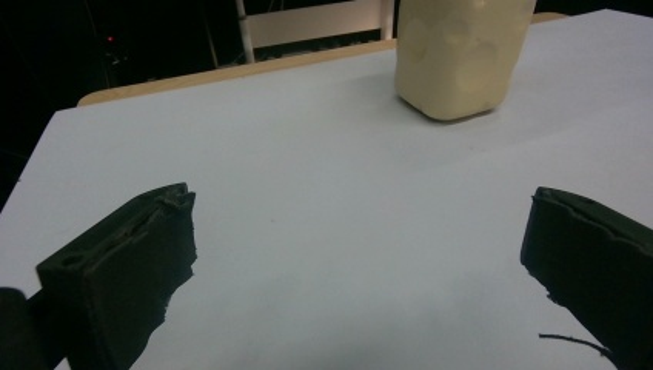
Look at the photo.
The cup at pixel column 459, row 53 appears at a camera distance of 0.250 m.
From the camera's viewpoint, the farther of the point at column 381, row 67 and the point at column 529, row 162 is the point at column 381, row 67.
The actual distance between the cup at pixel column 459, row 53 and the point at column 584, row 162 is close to 0.122 m.
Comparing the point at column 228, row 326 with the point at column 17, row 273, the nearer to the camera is the point at column 228, row 326.
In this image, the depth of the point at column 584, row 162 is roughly 0.244 m.
